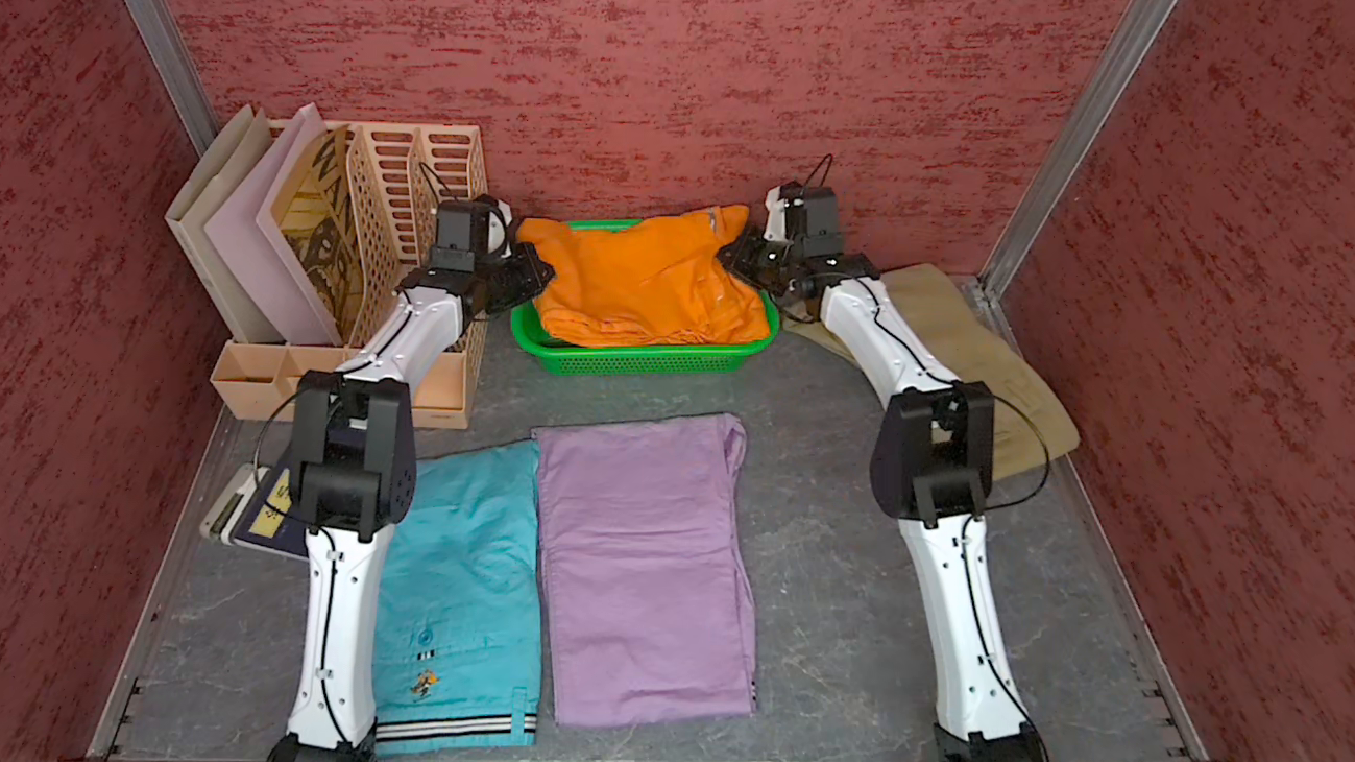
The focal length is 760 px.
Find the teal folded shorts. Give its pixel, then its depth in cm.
(458, 658), 82.3 cm
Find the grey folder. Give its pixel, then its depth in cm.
(188, 219), 86.8 cm
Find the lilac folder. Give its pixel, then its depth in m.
(287, 308), 0.975 m
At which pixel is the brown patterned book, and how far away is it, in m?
(313, 217), 0.998 m
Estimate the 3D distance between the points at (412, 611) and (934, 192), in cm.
93.8
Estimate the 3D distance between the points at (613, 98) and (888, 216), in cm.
47.7
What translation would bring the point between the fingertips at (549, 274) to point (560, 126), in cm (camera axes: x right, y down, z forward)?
1.7, -20.5, -0.7
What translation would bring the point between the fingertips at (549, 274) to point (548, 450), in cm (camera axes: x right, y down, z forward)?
0.2, 24.1, -5.2
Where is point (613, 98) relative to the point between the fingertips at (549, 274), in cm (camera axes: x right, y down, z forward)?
9.0, -23.0, -4.9
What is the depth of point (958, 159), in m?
1.100
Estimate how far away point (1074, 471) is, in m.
1.070
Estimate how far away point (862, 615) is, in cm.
88.8
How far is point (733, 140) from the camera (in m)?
1.065
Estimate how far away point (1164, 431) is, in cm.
90.2
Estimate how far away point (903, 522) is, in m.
0.710
